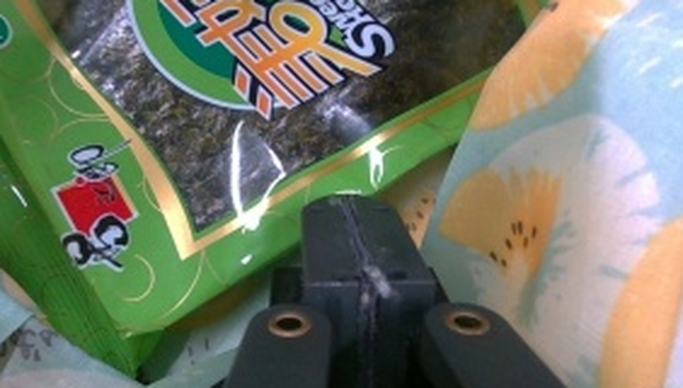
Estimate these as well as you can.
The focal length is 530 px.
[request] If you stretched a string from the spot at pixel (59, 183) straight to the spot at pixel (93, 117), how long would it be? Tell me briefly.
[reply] approx 16 mm
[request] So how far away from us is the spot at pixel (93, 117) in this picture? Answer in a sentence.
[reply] I'd estimate 106 mm.
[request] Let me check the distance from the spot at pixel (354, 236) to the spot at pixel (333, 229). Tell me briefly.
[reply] Just about 4 mm.
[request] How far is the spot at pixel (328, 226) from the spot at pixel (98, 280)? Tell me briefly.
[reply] Just about 47 mm.
